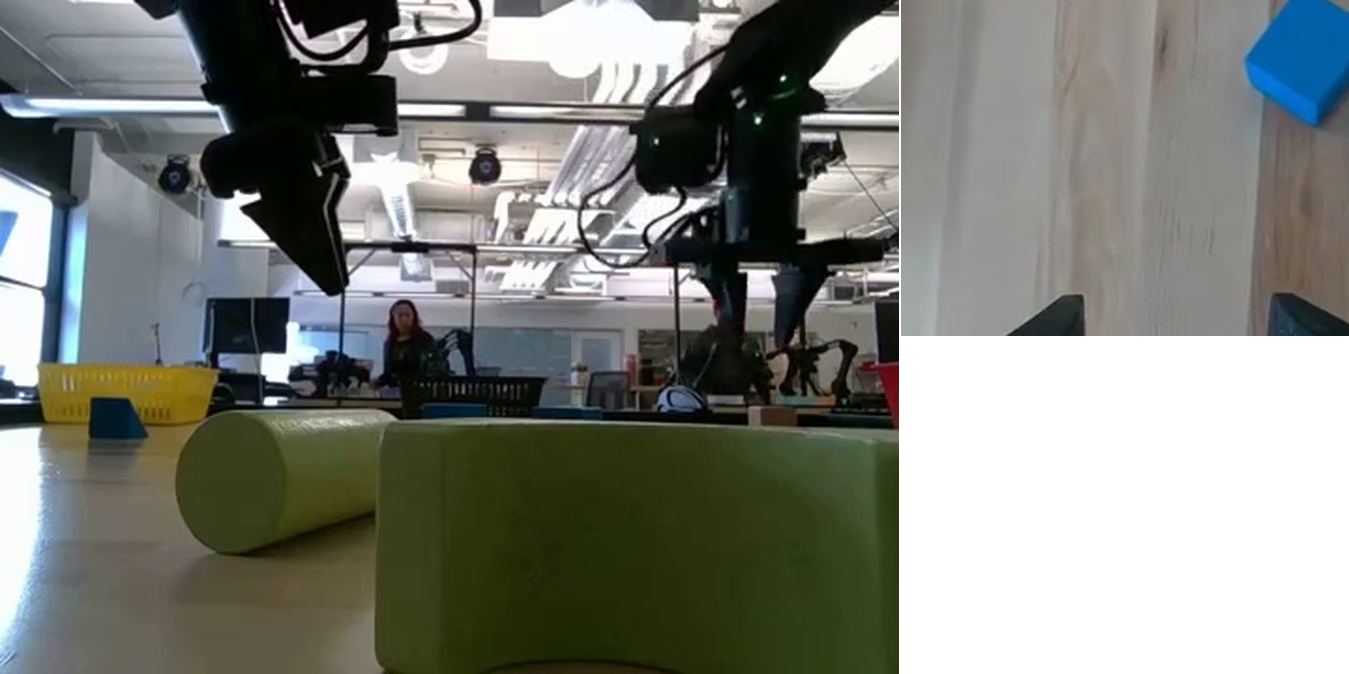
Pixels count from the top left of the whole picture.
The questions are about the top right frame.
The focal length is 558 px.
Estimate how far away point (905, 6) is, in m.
0.259
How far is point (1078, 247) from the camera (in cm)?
22.8
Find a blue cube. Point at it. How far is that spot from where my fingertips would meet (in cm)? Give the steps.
Where the fingertips would meet: at (1184, 323), depth ≈ 11.0 cm
Blue cube: at (1310, 53), depth ≈ 17.6 cm
Ahead = object depth - fingertip depth = 17.6 - 11.0 = 6.6 cm
Right of the fingertips ≈ 4.6 cm
Down from the fingertips ≈ -7.4 cm
Total distance = sqrt(ahead^2 + right^2 + down^2) = sqrt(6.6^2 + 4.6^2 + (-7.4)^2) = 10.9 cm
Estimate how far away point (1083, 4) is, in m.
0.232
